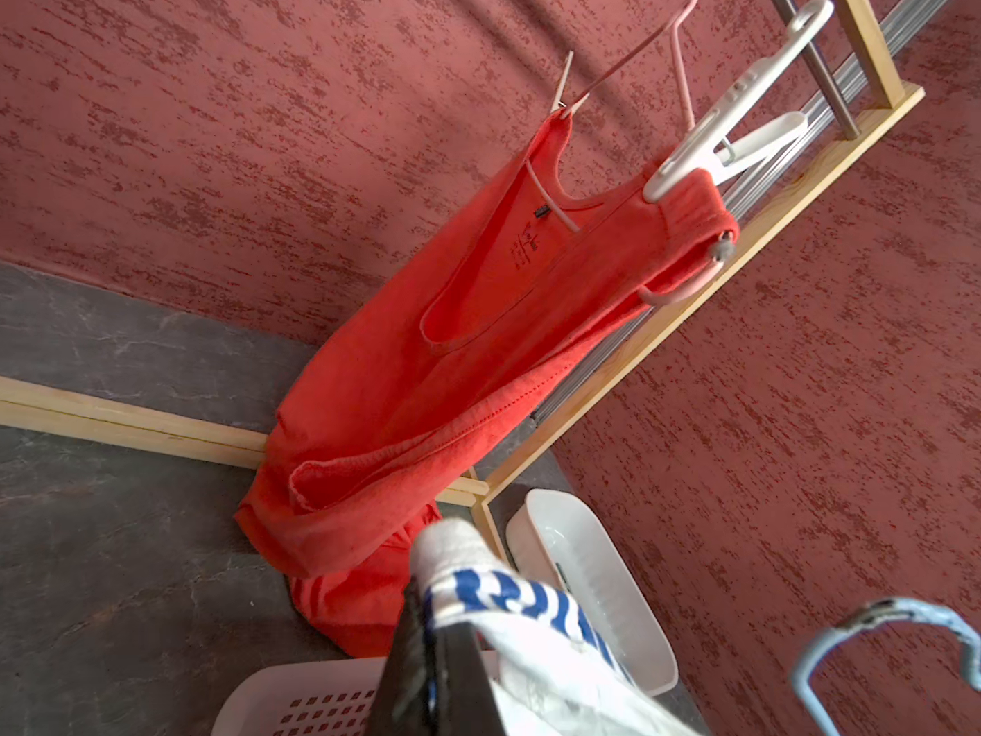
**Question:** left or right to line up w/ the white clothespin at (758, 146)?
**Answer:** right

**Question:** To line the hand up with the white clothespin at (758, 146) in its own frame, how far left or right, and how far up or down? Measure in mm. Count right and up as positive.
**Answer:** (130, 71)

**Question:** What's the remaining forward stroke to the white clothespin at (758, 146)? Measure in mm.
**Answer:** 138

